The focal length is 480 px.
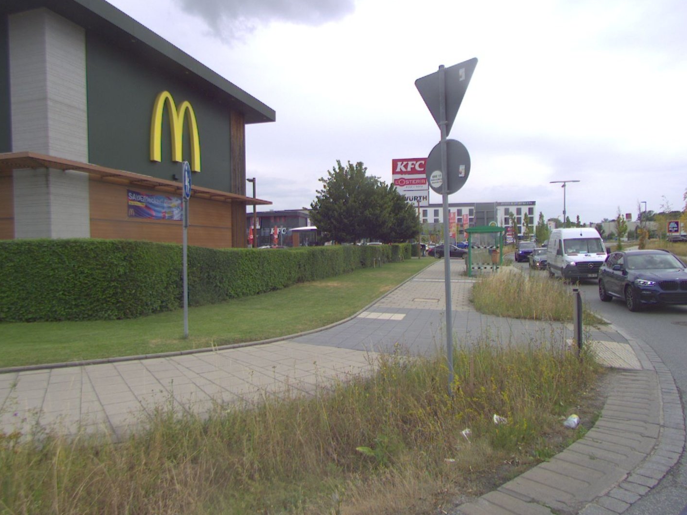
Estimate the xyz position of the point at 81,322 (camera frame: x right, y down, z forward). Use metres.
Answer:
(-5.37, 1.27, 9.60)

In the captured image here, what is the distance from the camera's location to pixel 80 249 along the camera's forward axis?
986cm

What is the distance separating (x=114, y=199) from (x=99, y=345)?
38.2ft

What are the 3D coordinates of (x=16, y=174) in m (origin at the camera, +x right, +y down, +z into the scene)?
(-10.50, -2.59, 15.02)

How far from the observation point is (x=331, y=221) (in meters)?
29.4

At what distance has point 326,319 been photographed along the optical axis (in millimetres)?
10407

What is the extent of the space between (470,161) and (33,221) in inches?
585

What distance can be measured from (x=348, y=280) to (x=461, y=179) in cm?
1479

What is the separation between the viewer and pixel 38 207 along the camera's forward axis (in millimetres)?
14808

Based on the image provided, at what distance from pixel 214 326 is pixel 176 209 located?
13.1 metres

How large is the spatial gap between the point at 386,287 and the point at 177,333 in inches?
392

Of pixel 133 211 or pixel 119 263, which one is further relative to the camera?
pixel 133 211

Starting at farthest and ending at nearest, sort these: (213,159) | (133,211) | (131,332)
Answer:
1. (213,159)
2. (133,211)
3. (131,332)

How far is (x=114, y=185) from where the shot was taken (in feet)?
56.9

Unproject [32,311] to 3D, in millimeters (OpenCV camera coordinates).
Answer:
(-6376, 1068, 9578)

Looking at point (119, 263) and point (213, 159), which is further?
point (213, 159)

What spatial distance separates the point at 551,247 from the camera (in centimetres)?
2723

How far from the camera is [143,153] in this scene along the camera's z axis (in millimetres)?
18908

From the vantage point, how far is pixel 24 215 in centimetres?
1497

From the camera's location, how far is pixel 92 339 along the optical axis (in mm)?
7897

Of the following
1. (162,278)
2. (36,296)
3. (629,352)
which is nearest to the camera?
(629,352)

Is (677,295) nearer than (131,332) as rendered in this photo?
No

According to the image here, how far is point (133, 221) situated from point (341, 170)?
13806 mm
